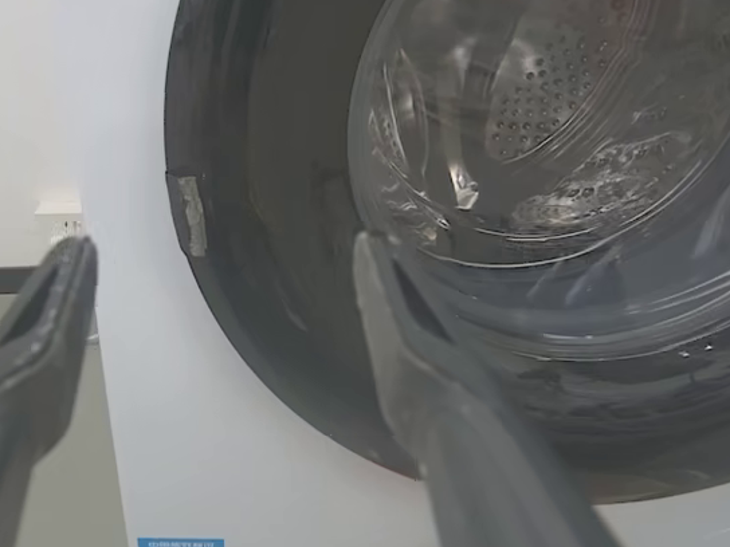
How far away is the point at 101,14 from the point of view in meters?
0.299

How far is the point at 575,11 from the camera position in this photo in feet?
1.256

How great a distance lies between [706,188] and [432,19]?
0.712ft

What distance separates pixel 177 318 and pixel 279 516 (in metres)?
0.206

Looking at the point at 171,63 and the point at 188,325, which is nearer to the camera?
the point at 171,63

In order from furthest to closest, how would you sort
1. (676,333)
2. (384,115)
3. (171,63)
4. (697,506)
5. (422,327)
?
(697,506) > (676,333) > (384,115) > (171,63) > (422,327)

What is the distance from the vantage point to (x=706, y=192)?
455 millimetres

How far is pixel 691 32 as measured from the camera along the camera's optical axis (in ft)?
1.322

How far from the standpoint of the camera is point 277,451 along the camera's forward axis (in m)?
0.482

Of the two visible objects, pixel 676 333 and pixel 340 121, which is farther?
pixel 676 333

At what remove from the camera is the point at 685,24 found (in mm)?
400

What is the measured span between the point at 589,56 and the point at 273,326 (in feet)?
0.797

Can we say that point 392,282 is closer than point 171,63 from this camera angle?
Yes

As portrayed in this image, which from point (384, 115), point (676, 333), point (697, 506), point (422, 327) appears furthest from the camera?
point (697, 506)

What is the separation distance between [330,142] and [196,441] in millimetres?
246

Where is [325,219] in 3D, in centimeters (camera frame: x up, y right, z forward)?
(3.1, -2.2, 36.7)

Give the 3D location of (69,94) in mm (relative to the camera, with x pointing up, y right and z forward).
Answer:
(93, -153, 317)

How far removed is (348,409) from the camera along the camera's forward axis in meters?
0.423

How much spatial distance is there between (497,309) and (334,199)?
5.76 inches

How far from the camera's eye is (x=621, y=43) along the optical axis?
1.319ft

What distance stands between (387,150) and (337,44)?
0.276ft

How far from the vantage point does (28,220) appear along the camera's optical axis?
3.168ft

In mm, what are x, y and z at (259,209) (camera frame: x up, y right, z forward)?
(34, -56, 347)
